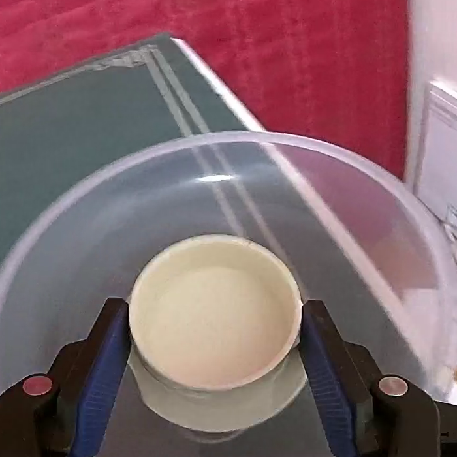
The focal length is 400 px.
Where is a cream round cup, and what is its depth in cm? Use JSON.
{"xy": [216, 307], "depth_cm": 11.9}
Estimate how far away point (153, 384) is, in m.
0.111
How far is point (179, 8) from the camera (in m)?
0.586
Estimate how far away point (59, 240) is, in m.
0.225
